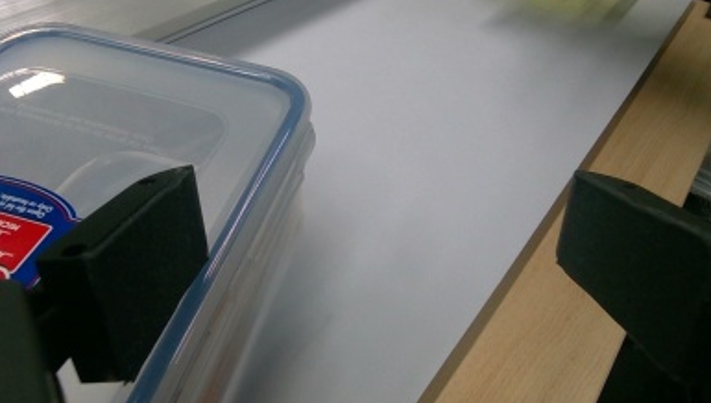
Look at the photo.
far object point [597, 191] vs point [636, 121] = point [636, 121]
viewer distance to point [61, 30] (inches) = 6.2
less depth (point [263, 80] vs point [680, 124]) = point [263, 80]
distance from camera to point [421, 148] (inches) = 8.8
